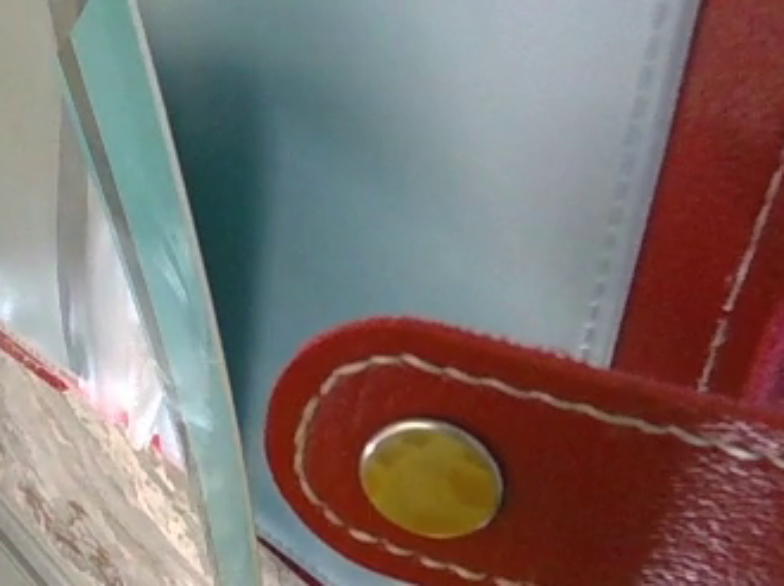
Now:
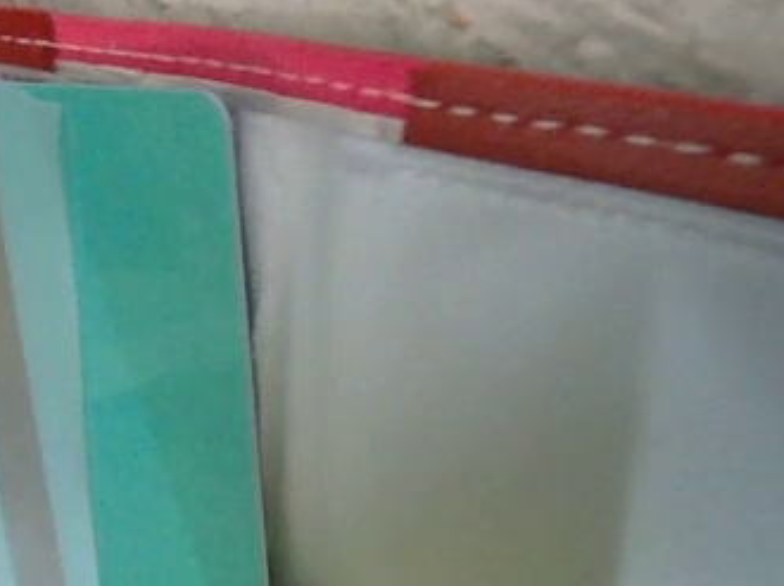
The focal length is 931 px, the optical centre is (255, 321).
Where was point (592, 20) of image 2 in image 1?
out of view
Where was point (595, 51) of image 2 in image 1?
out of view
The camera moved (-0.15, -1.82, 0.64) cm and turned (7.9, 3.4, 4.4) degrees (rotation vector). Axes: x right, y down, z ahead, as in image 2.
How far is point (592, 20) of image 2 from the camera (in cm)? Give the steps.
Match in image 1: out of view, so can't triangulate
Depth ≈ 6.0 cm
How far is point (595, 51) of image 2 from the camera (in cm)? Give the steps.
Match in image 1: out of view, so can't triangulate
Depth ≈ 6.1 cm
